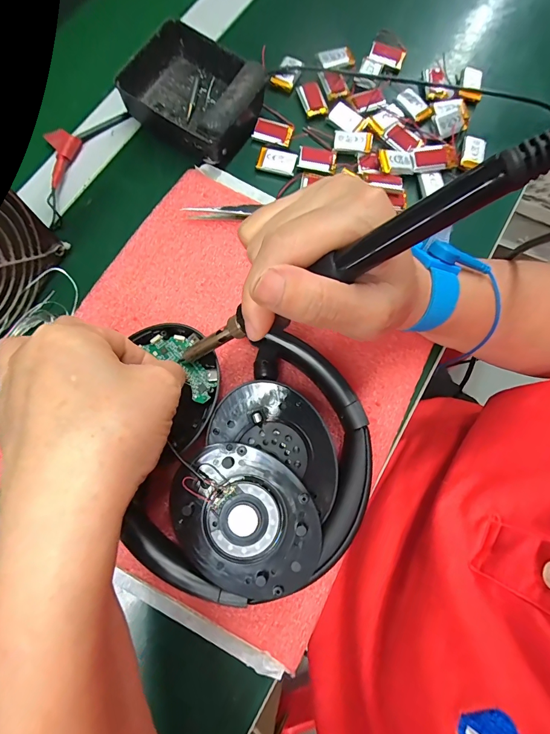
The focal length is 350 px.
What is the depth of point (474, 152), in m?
0.29
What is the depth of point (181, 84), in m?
0.26
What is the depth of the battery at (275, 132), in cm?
29.2
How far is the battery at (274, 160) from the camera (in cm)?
28.4
